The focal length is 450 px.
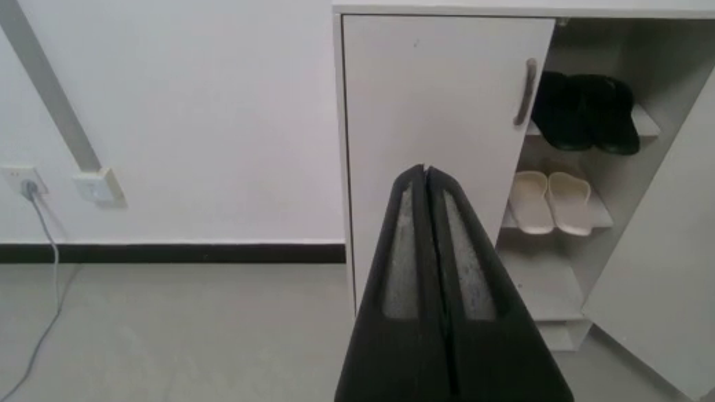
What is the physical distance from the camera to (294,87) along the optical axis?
830 mm

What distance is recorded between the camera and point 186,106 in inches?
34.09

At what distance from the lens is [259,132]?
0.901 metres

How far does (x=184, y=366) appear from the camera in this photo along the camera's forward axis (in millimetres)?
970

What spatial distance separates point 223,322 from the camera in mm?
1040

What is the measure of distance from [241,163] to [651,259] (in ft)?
2.544

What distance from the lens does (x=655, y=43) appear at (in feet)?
2.146

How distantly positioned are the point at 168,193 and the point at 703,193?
984 mm

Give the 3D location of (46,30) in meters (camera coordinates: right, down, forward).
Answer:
(-0.514, -0.281, 0.780)

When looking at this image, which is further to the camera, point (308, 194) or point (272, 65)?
point (308, 194)

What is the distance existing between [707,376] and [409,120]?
64.6 centimetres

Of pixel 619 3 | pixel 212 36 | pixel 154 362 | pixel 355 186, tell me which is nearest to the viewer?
pixel 619 3

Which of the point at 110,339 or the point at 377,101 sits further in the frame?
the point at 110,339

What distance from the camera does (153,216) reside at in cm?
106.5

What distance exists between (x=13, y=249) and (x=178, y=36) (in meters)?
0.768

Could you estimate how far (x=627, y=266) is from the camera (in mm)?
732

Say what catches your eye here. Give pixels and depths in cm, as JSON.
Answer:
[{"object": "cabinet", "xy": [447, 112], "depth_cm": 54.6}]

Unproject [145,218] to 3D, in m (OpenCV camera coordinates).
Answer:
(-0.485, 0.039, 1.070)
